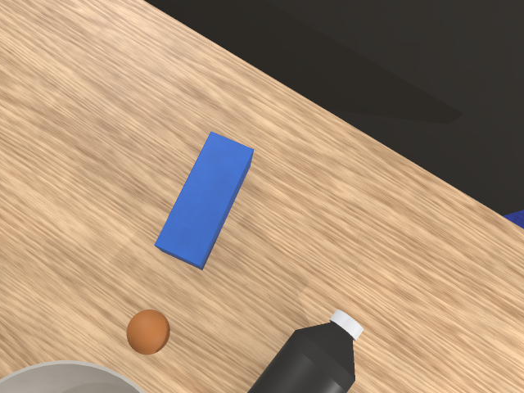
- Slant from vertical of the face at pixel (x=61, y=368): 31 degrees
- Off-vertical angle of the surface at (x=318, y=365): 78 degrees
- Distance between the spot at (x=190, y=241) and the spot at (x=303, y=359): 14.8 cm
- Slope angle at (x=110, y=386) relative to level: 53 degrees
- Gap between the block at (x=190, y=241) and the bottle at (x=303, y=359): 10.9 cm
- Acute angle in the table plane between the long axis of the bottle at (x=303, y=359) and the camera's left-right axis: 51 degrees
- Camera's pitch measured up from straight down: 16 degrees
